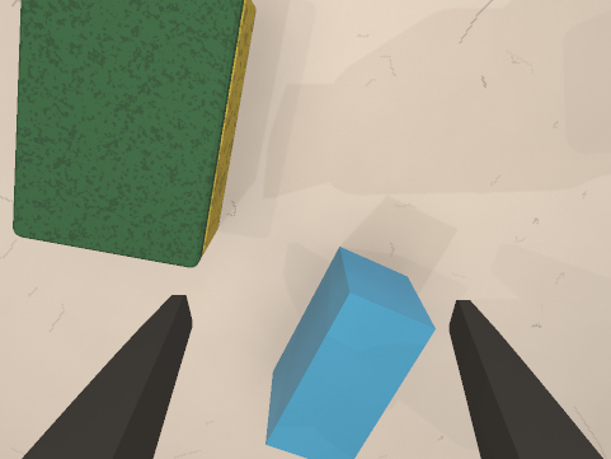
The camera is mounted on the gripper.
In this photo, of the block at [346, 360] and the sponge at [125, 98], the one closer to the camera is the sponge.
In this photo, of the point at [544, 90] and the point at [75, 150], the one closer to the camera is the point at [75, 150].
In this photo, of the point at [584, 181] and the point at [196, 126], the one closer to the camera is the point at [196, 126].
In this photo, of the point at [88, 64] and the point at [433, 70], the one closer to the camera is the point at [88, 64].
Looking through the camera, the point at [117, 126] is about 12.1 cm away.
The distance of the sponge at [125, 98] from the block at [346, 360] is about 10.7 cm.
